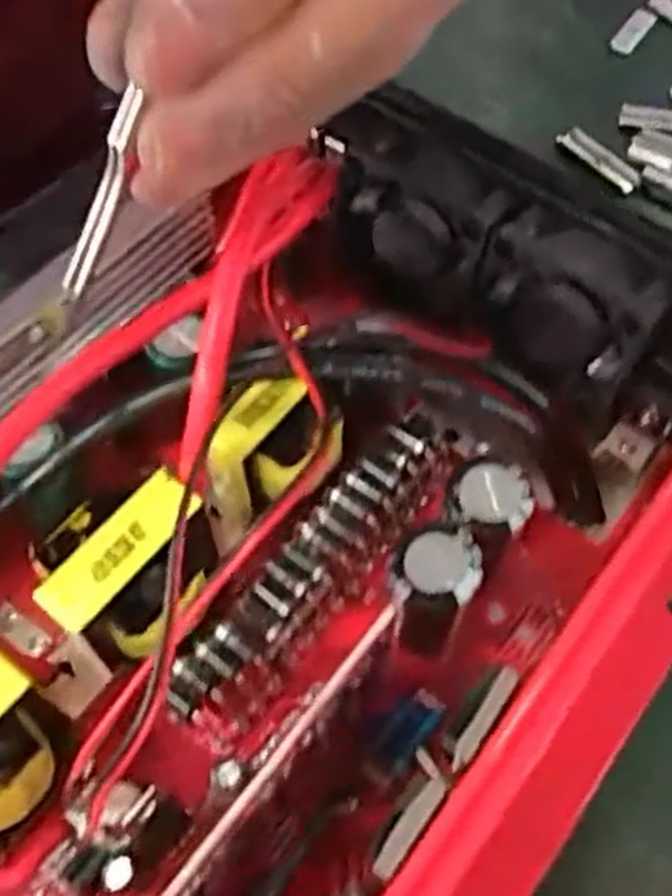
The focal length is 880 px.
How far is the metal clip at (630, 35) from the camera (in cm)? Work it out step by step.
Edges: (650, 11), (614, 54)
Actual size ≈ 2.0 cm
Size in pixels = √((650 - 614)² + (54 - 11)²) = 56 px
Depth = focal length · actual size / size in pixels = 880 · 2.0 / 56 = 31.4 cm
